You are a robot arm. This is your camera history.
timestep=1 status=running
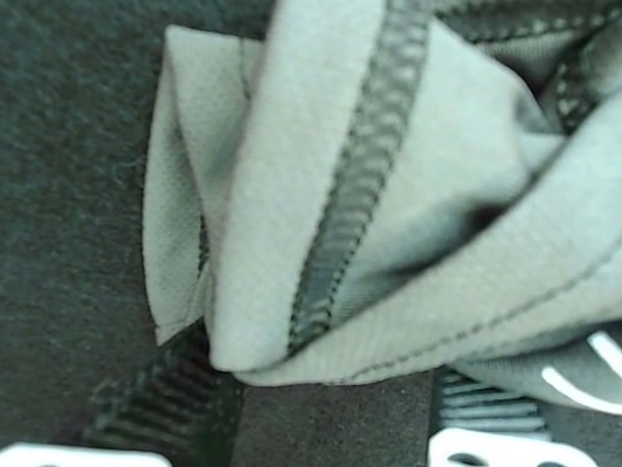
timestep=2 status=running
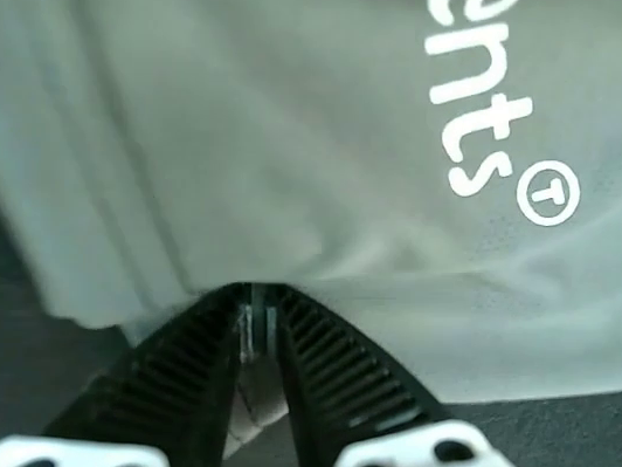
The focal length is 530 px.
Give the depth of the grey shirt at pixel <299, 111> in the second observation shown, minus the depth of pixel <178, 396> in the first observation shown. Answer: 0.023 m
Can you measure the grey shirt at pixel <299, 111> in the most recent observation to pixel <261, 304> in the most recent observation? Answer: about 0.045 m
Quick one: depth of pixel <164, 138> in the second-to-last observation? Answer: about 0.104 m
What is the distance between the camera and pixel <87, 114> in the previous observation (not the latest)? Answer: about 0.103 m
